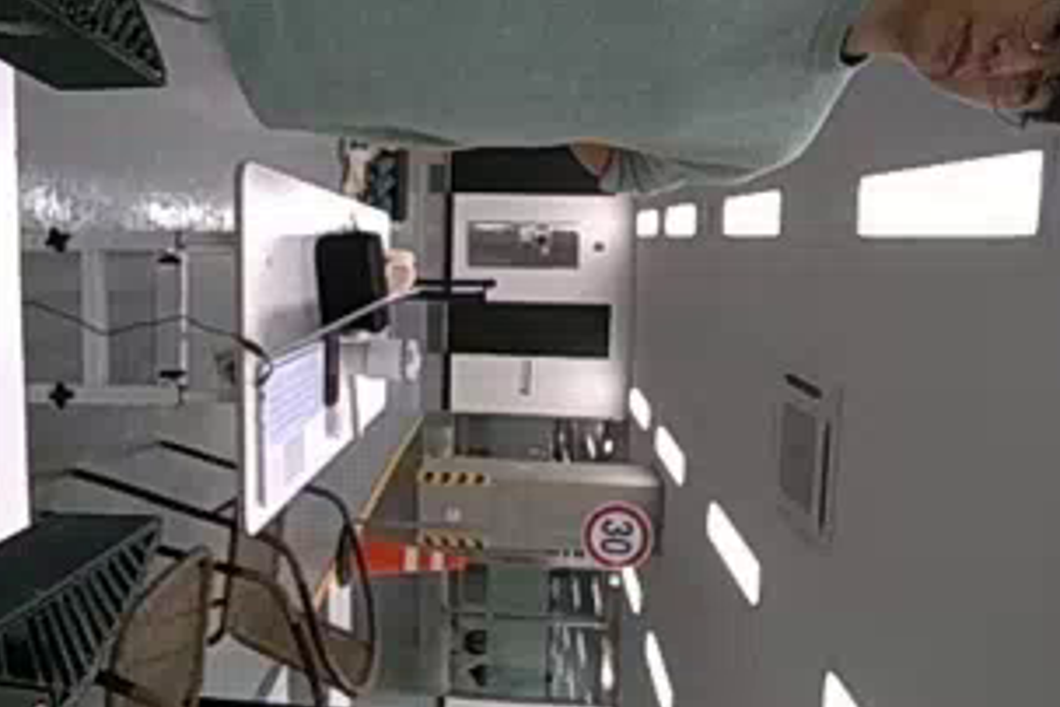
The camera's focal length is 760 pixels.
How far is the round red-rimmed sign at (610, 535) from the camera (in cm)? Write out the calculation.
Physical size ≈ 43.8 cm
Edge pixels: (585, 535), (652, 535)
Size in the image = 652 - 585 = 67 px
Depth = focal length * physical size / size in the image = 760 * 43.8 / 67 = 496.8 cm
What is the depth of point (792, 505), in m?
4.30
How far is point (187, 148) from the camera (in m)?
2.57
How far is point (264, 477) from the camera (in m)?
1.23
